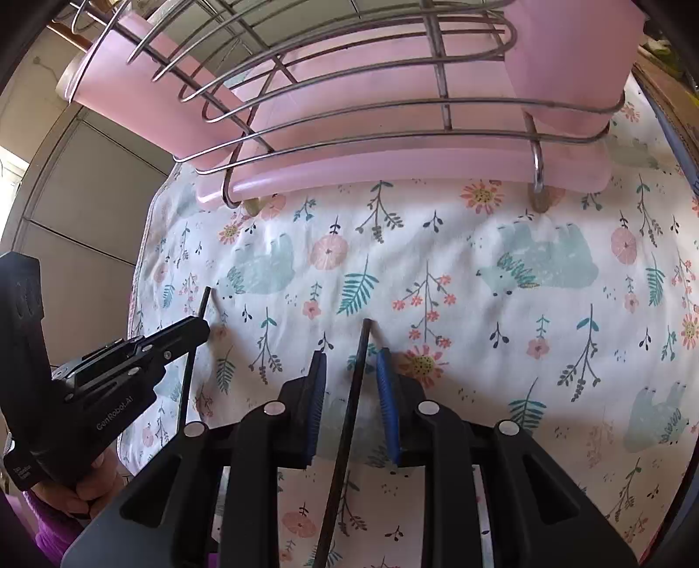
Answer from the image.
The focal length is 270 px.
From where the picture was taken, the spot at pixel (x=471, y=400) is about 10.5 centimeters away.
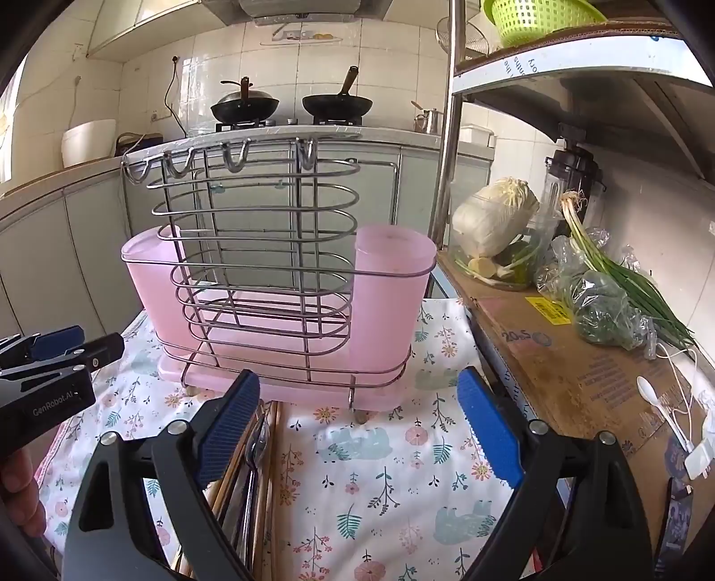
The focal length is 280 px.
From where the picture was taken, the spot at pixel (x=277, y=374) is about 24.5 centimeters away.
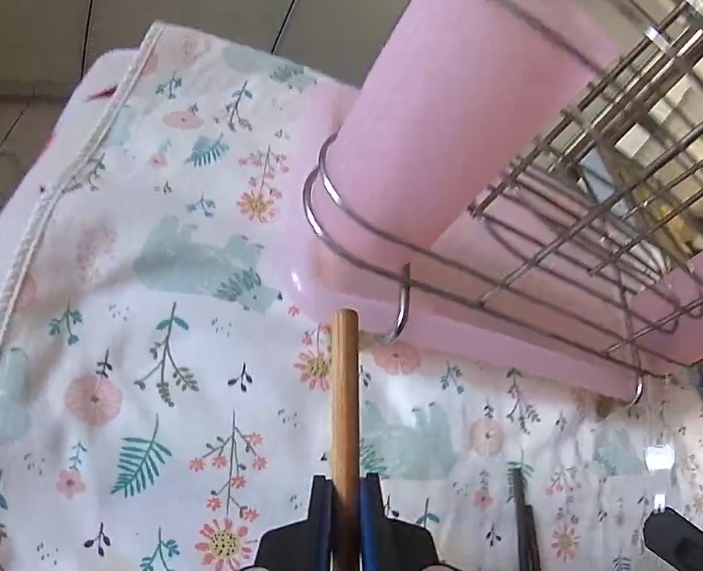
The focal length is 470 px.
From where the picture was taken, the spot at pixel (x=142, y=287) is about 18.4 centimeters away.
